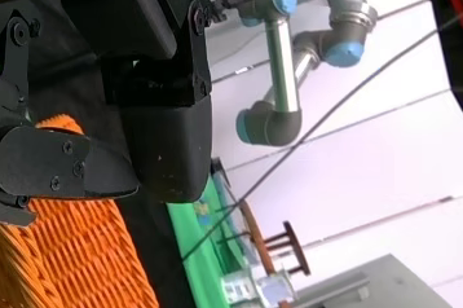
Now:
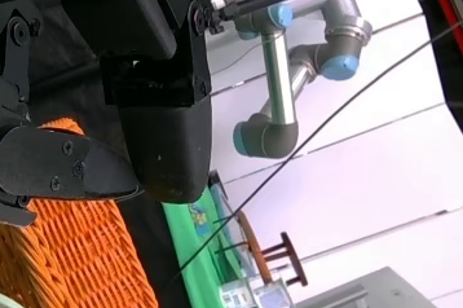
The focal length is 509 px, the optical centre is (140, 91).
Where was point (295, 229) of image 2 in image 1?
[298, 218]
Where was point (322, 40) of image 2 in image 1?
[327, 27]
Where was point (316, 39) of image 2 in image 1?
[320, 25]
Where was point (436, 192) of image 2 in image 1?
[439, 178]
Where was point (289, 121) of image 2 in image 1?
[292, 108]
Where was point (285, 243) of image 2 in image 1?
[287, 233]
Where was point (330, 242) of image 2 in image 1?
[333, 229]
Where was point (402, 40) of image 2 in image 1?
[408, 27]
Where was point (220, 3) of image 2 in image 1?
out of view
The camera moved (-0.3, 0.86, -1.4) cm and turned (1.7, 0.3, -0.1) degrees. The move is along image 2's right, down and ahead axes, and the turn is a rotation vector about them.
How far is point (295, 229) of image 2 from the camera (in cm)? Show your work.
Same point in image 1: (298, 218)
Lens distortion: small
Corrected for the turn = (298, 218) rotated by (-1.7, -0.3, 0.1) degrees = (296, 234)
Shift in y = 234 − 229 = 5 px, too small to triangulate
Depth ≈ 204.5 cm
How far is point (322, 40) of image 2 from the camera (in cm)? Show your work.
Same point in image 1: (327, 27)
Lens distortion: small
Corrected for the turn = (327, 27) rotated by (-1.7, -0.3, 0.1) degrees = (323, 43)
Shift in y = 43 − 40 = 3 px, too small to triangulate
Depth ≈ 179.8 cm
